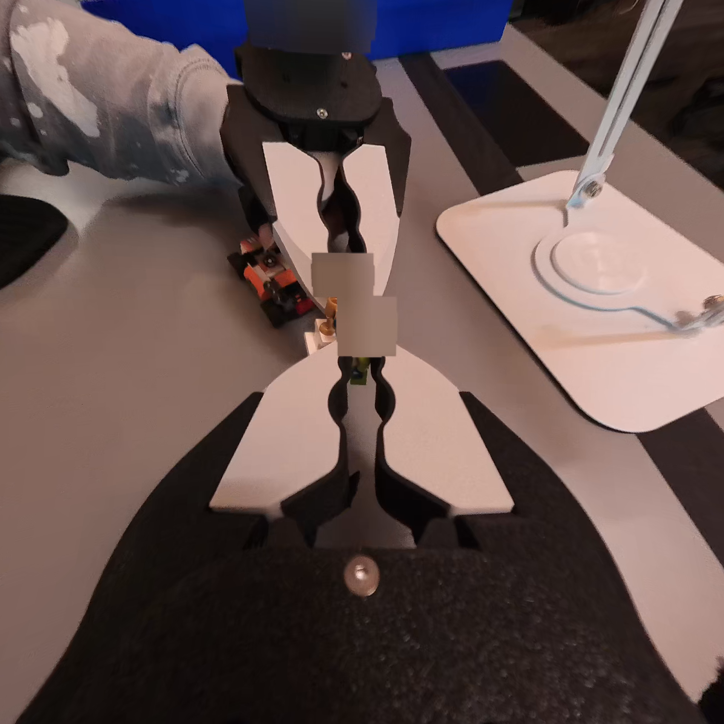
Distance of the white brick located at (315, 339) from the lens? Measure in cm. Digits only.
15.3
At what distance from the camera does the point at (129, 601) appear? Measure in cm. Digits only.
5.0
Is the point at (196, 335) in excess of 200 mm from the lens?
Yes
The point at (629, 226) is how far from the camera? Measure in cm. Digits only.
25.0
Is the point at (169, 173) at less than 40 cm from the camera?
Yes
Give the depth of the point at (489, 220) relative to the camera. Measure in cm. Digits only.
27.0
